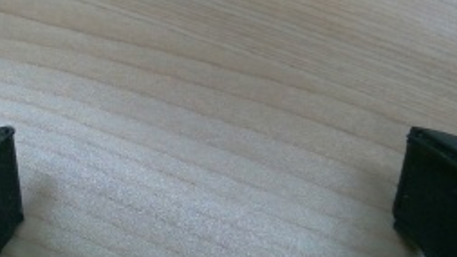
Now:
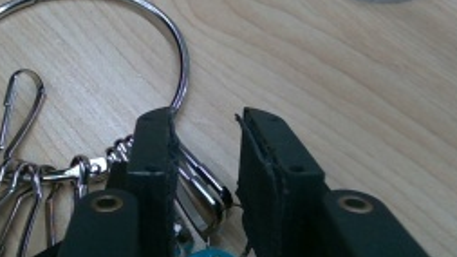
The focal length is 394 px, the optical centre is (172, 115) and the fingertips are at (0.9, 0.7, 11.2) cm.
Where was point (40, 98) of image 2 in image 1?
out of view
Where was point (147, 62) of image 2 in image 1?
out of view
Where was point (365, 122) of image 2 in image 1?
[3, 49]
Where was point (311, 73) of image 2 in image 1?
out of view
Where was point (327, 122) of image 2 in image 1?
out of view
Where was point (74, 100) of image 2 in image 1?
out of view
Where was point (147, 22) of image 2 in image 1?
out of view
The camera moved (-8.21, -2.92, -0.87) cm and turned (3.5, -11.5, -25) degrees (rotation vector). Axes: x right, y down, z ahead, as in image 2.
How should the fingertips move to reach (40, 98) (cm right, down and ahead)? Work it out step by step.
Match in image 1: out of view, so can't triangulate
Depth by eye ≈ 13.5 cm
Right of the camera = (x - centre x) * depth / focal length = (40 - 172) * 13.5 / 394 = -4.5 cm
Down from the camera = (y - centre y) * depth / focal length = (98 - 115) * 13.5 / 394 = -0.6 cm
Offset = (right, down, depth) - fingertips = (-4.5, -0.6, 13.5) - (0.9, 0.7, 11.2) = (-5.4, -1.3, 2.3) cm
Between the fingers? no
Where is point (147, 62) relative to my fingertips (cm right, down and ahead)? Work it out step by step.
Match in image 1: out of view, so can't triangulate
Depth by eye ≈ 14.5 cm
Right of the camera = (x - centre x) * depth / focal length = (147 - 172) * 14.5 / 394 = -0.9 cm
Down from the camera = (y - centre y) * depth / focal length = (62 - 115) * 14.5 / 394 = -2.0 cm
Offset = (right, down, depth) - fingertips = (-0.9, -2.0, 14.5) - (0.9, 0.7, 11.2) = (-1.8, -2.7, 3.3) cm
Between the fingers? no
